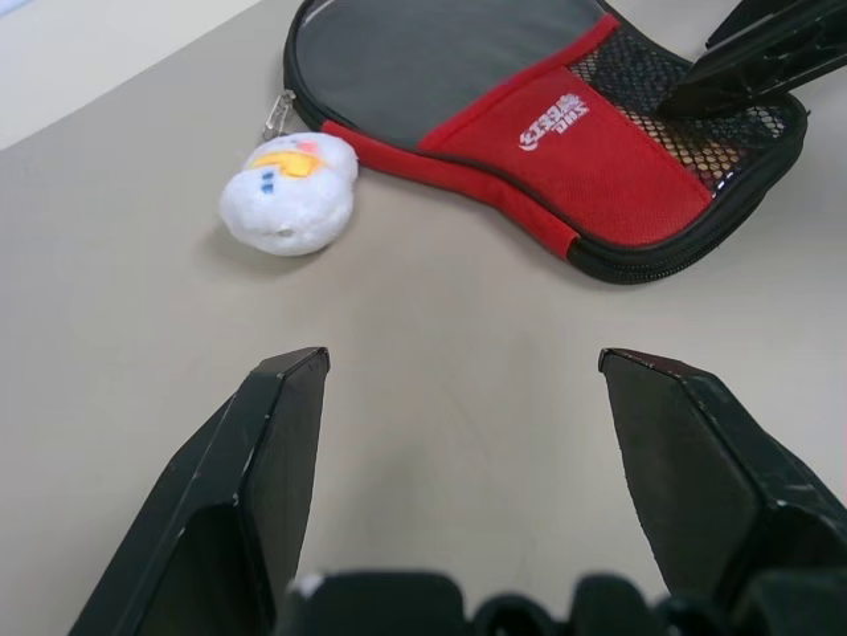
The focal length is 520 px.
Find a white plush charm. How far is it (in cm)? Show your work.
Location: (286, 206)
Endpoints: (228, 185), (352, 200)
Size in pixels = √((352 − 228)² + (200 − 185)²) = 125 px
Real size ≈ 5.0 cm
Depth = focal length × real size / size in pixels = 520 × 5.0 / 125 = 20.8 cm
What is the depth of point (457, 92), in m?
0.263
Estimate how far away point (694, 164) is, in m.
0.208
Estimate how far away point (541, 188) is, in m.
0.213
